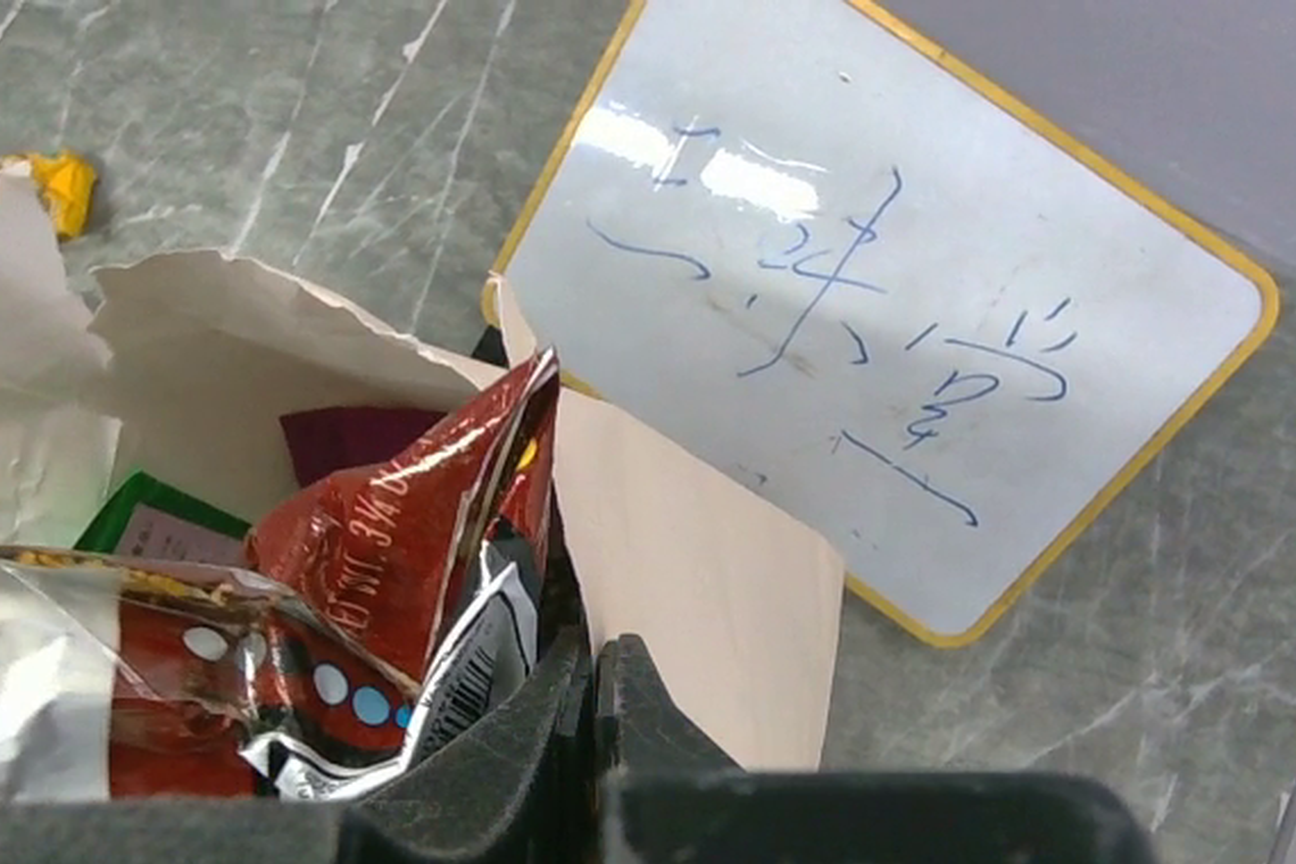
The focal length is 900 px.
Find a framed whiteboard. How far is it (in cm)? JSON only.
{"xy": [799, 239], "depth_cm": 40.0}
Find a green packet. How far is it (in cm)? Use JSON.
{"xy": [153, 521], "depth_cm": 25.3}
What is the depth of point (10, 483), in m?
0.222
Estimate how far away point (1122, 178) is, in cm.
35.8
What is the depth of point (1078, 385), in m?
0.386
